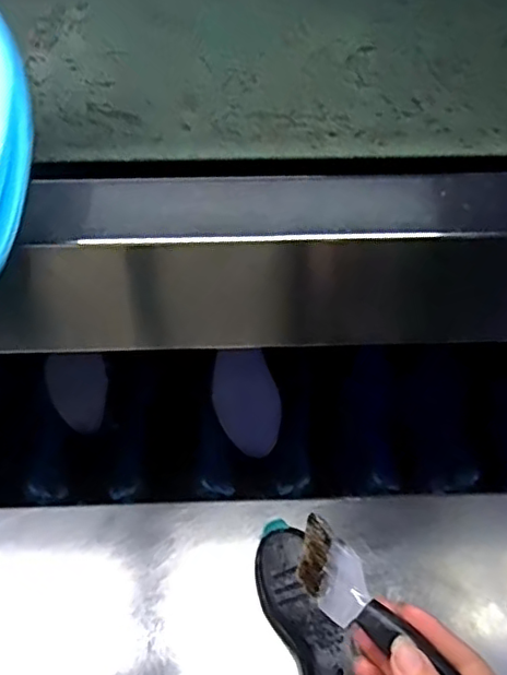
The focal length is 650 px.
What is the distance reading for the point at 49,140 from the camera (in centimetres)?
36.5

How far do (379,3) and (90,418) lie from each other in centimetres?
51.6

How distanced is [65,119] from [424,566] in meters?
0.519

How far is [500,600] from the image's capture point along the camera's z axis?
24.23 inches

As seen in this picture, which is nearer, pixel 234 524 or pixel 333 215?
pixel 333 215

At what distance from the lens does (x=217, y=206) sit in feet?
1.065

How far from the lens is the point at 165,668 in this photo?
58.2cm

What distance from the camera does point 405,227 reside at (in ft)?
1.041

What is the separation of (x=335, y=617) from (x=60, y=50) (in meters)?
0.356

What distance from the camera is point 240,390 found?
29.51 inches

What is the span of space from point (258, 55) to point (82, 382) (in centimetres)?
45.0

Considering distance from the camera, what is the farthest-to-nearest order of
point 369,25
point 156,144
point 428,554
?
point 428,554 → point 369,25 → point 156,144

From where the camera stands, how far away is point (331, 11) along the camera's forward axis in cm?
42.2

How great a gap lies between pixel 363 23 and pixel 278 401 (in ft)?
1.391

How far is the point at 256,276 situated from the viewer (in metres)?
0.761

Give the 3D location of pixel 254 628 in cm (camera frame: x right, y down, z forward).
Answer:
(0.1, 40.9, 86.0)

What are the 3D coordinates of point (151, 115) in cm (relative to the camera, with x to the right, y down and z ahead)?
(-5.5, -11.8, 36.9)

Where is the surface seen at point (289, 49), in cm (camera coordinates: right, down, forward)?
(2.1, -16.4, 39.9)

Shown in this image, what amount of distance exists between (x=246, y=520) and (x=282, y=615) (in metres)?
0.108

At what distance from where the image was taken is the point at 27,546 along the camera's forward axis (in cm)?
64.4

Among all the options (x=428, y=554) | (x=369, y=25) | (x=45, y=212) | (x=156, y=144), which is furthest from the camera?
(x=428, y=554)

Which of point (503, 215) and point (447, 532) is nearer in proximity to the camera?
point (503, 215)

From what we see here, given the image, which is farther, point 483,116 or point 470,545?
point 470,545
